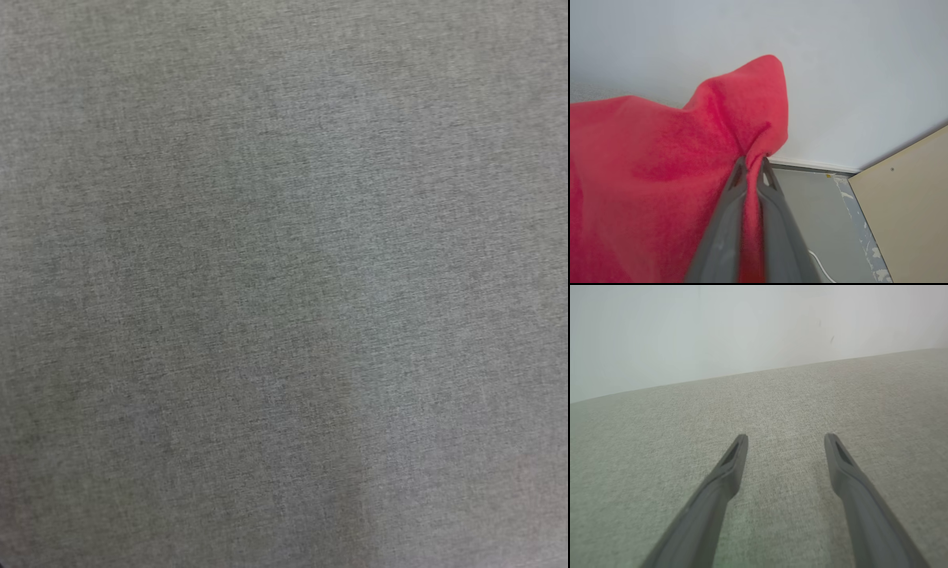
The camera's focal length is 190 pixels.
What's the depth of pixel 838,420 in this frame? Report lengths in m. Answer in JSON. -> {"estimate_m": 0.147}
What depth would a depth sensor at the camera report for pixel 726,536? Report lengths in m. Answer in JSON. -> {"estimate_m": 0.092}
From the camera, how far is the pale wall @ 689,332? Report lengths in m. Answer in JSON. -> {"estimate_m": 0.405}
Which object lies further away from the lens, pixel 684,347 or pixel 910,554? Answer in JSON. -> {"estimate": "pixel 684,347"}
Find the depth of pixel 594,307. Report lengths in m. Answer in JSON. -> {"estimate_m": 0.367}
For pixel 668,505 and pixel 833,413, which is farther from the camera? Answer in JSON. -> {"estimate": "pixel 833,413"}
How far are pixel 838,420 and the pale wall @ 689,332 from each other? Report lengths in m. Answer in JSON. -> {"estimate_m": 0.375}
